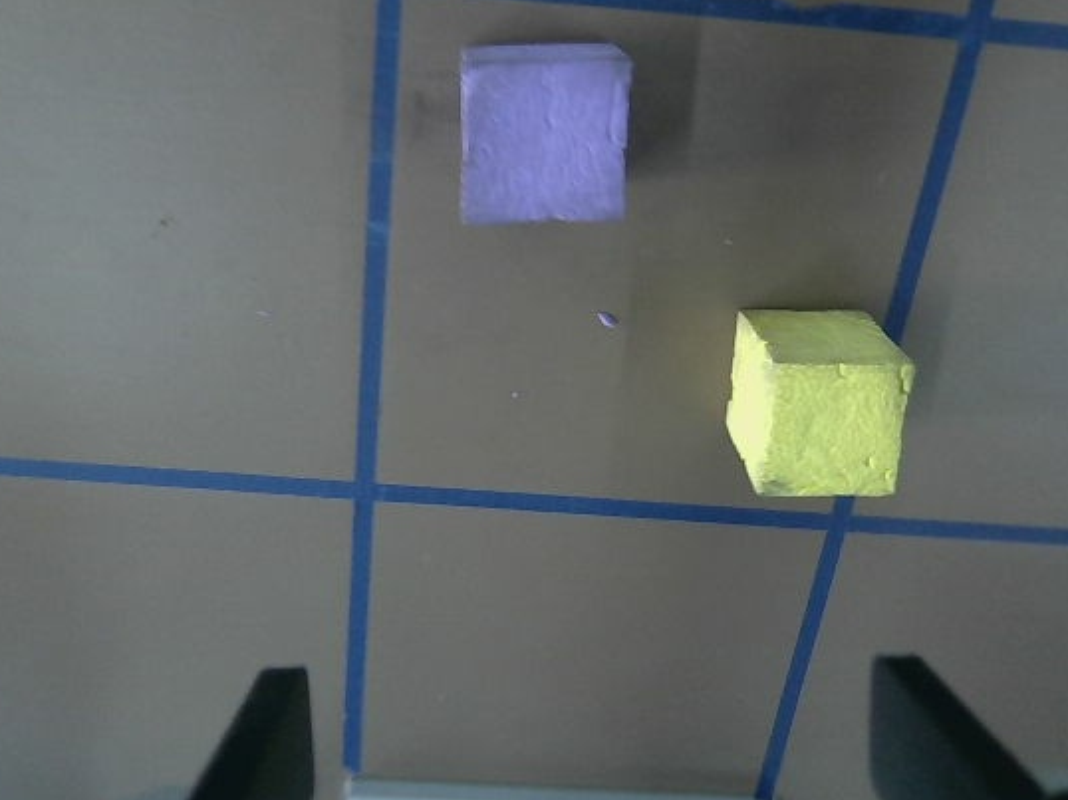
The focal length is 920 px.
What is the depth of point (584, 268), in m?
0.415
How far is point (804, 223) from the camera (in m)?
0.409
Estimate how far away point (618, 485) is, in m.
0.458
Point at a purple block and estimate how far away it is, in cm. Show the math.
Location: (542, 104)
Edges: (463, 133), (626, 133)
Size in pixels = 626 - 463 = 163 px
Physical size: about 5.9 cm
Depth = focal length * physical size / size in pixels = 920 * 5.9 / 163 = 33.3 cm
